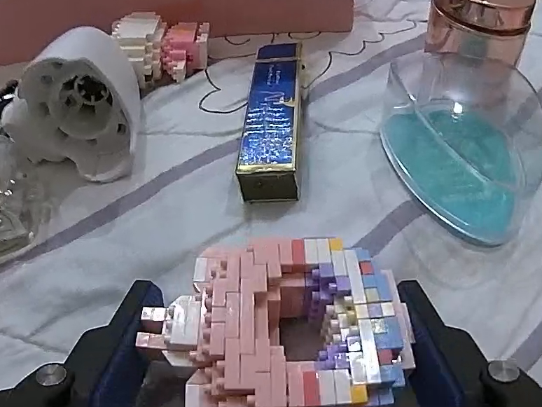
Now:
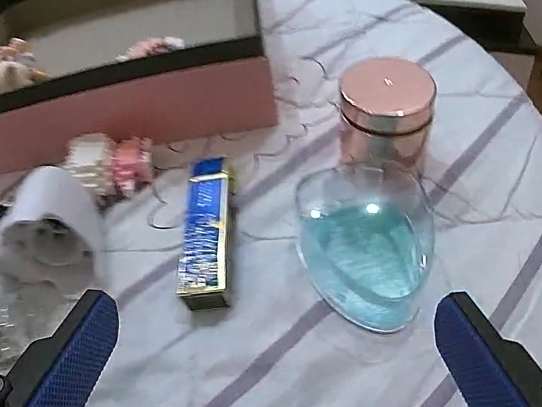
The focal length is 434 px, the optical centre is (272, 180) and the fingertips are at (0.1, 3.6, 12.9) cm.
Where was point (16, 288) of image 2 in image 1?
[26, 167]
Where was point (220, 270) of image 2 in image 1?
[293, 148]
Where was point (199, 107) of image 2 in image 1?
out of view
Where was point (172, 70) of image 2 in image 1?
out of view
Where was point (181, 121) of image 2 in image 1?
[243, 11]
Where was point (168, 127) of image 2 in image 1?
[228, 17]
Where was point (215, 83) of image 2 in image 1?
out of view
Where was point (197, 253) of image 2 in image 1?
[265, 128]
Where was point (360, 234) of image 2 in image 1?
[451, 139]
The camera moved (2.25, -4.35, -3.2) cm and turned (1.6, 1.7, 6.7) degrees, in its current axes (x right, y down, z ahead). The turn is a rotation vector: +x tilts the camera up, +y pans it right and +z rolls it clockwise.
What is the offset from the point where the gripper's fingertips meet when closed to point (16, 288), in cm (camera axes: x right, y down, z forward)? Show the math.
Match in image 1: (26, 167)
Lens distortion: too large to triangulate
Depth ≈ 18.1 cm
Right of the camera ≈ -12.6 cm
Down from the camera ≈ 5.3 cm
From the fingertips = (right, down, depth) - fingertips = (-12.6, 5.3, 18.1) - (0.1, 3.6, 12.9) = (-12.7, 1.7, 5.2) cm
Is that point where the fingertips would close? no
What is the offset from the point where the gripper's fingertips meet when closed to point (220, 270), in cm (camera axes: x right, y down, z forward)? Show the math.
Match in image 1: (293, 148)
Lens distortion: small
Without the rotation = (293, 148) rotated by (-1.6, -1.7, -6.7) degrees = (277, 159)
Shift in y = 159 - 270 = -111 px
Pixels from centre = 159 - 180 = -21 px
Depth = (focal length * move down - pixels from centre * move ahead) / shift = (434 * (-4.35) - (-21) * (-3.2)) / (-111) = (-1887.9 - 67.2) / (-111) = -1955.1 / (-111) = 17.6 cm
Right of the camera = (x - centre x) * depth / focal length = (220 - 272) * 17.6 / 434 = -2.1 cm
Down from the camera = (y - centre y) * depth / focal length = (270 - 180) * 17.6 / 434 = 3.6 cm
From the fingertips = (right, down, depth) - fingertips = (-2.1, 3.6, 17.6) - (0.1, 3.6, 12.9) = (-2.2, 0.0, 4.7) cm
Is that point where the fingertips would close? no
